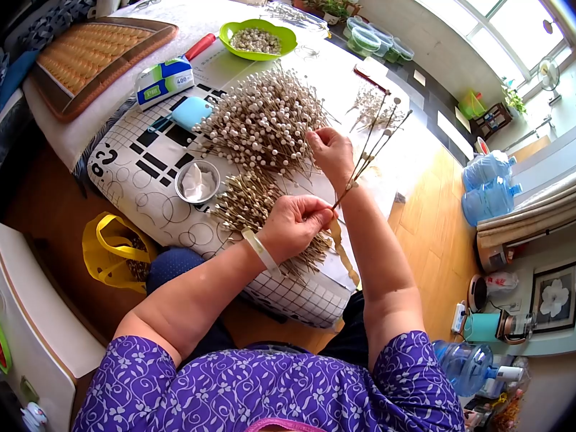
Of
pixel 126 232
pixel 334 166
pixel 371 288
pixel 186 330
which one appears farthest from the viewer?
pixel 126 232

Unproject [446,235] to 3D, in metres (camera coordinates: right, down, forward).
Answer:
(0.951, 0.123, 1.078)

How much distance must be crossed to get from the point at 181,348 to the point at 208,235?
20.3cm

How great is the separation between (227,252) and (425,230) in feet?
3.701

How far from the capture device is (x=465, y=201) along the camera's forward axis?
119.0cm

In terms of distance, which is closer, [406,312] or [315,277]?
[406,312]

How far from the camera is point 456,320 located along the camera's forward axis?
900 millimetres

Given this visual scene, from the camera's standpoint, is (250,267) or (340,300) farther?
(340,300)

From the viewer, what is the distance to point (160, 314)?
222 mm

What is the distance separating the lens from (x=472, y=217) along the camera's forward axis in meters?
1.200

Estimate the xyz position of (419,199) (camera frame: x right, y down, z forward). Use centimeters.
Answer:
(73.9, -9.3, 108.0)

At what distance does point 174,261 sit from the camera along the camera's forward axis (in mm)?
301

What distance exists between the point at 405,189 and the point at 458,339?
102.2 centimetres

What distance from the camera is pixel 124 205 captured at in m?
0.374

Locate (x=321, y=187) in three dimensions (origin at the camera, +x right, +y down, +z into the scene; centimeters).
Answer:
(7.1, -6.1, 46.6)

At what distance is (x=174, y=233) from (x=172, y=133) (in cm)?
22.5

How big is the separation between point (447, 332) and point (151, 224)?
1.488 m

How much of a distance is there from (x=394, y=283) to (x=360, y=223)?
105 mm

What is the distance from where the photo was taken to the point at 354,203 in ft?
1.071

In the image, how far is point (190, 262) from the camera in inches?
12.42

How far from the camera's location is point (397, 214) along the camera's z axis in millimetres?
1001

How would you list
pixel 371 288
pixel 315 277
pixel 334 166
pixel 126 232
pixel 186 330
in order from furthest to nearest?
pixel 126 232, pixel 315 277, pixel 334 166, pixel 371 288, pixel 186 330

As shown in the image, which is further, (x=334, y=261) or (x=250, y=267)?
(x=334, y=261)
